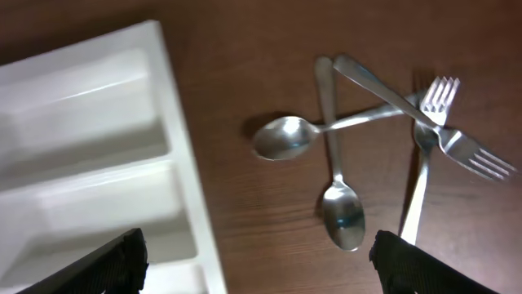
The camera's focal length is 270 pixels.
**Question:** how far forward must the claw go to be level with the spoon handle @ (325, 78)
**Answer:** Looks like 19.5 cm.

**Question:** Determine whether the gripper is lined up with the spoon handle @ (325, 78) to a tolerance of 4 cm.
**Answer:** nope

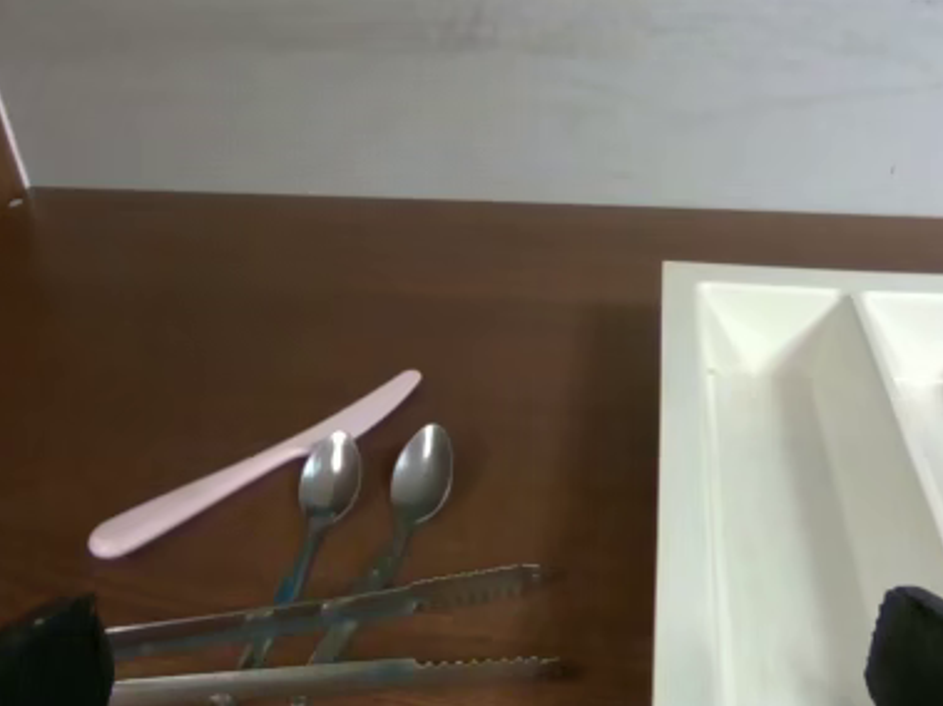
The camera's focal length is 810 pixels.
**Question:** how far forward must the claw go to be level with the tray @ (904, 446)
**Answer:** Looks like 18.7 cm.

